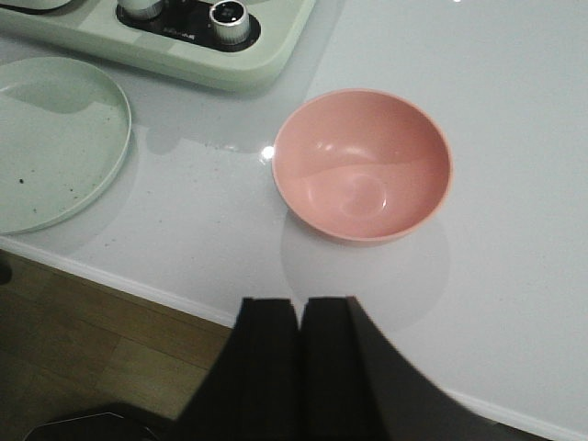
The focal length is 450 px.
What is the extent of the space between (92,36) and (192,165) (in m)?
0.143

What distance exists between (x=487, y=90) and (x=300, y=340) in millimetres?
416

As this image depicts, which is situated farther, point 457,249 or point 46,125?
point 46,125

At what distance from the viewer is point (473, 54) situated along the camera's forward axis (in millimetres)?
463

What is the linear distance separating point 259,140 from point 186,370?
816 mm

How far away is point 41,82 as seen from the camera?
0.442 metres

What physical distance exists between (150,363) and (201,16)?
2.945 feet

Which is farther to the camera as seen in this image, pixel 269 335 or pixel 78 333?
pixel 78 333

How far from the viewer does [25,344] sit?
1108mm

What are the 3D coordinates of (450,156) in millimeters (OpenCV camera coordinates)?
(119, -40, 339)

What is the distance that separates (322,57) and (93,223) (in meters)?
0.272

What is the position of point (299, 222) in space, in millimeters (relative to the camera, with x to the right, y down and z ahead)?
(7, 11, 381)

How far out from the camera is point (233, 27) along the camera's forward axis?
375 mm

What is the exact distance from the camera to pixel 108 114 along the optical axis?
42.4 centimetres

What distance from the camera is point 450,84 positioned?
1.462 ft

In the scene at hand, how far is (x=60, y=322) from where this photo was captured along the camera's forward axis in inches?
44.46

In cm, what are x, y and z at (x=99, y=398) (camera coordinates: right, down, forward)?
(-43.9, 43.3, 104.8)

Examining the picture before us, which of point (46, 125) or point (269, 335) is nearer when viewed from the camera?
point (269, 335)

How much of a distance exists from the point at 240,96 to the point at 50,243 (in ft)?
0.699

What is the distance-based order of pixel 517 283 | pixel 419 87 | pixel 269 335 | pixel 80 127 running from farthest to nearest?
pixel 419 87 → pixel 80 127 → pixel 517 283 → pixel 269 335

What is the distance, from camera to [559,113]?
42.7cm

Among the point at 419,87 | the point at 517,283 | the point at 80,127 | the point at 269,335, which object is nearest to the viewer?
the point at 269,335

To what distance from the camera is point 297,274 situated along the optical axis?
360 mm
